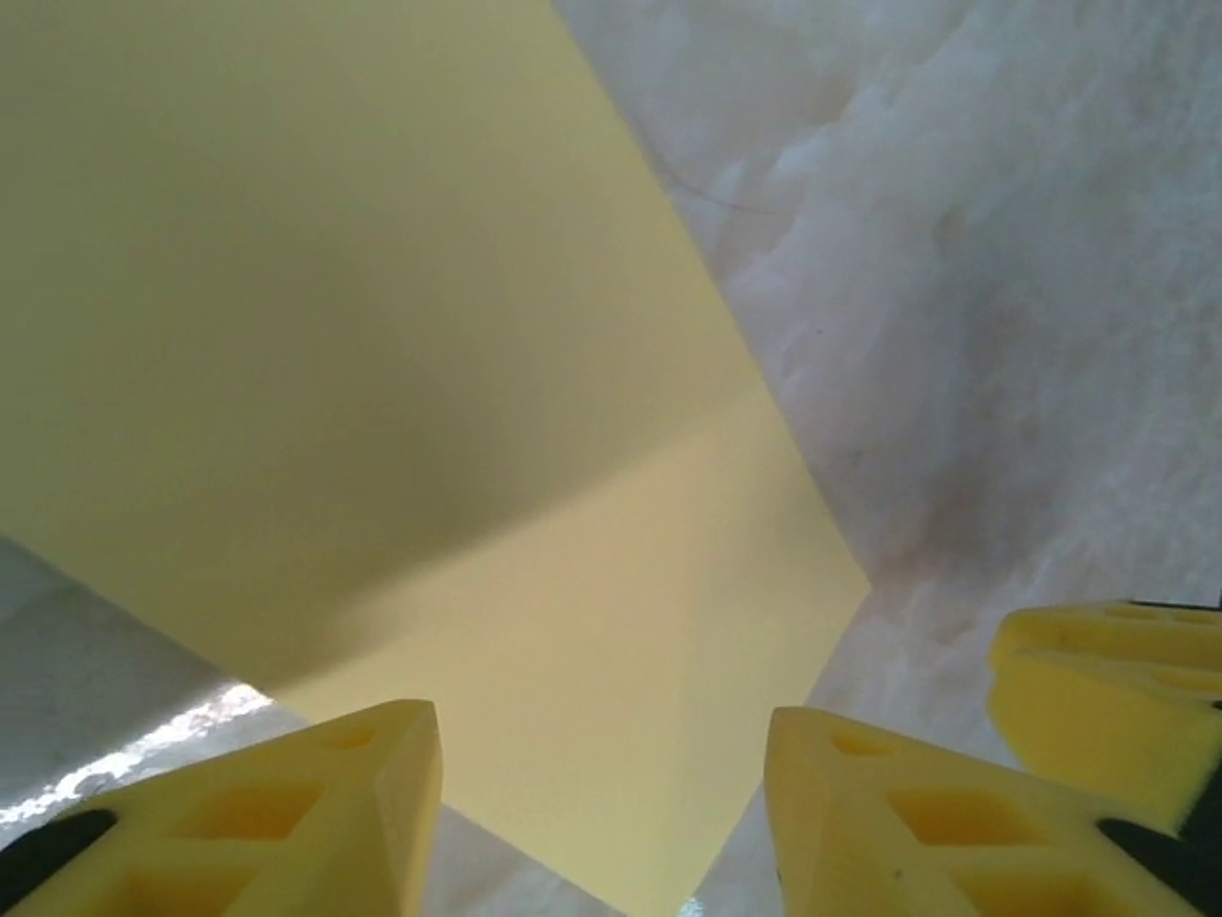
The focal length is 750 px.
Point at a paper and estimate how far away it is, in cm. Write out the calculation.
Location: (384, 396)
Edges: (219, 662), (583, 63)
Size in pixels = √((583 − 219)² + (662 − 63)²) = 701 px
True size ≈ 10.1 cm
Distance from the camera = focal length × true size ÷ size in pixels = 750 × 10.1 ÷ 701 = 10.8 cm
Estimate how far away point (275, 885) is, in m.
0.054
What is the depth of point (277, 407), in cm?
9.8
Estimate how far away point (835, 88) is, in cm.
14.4
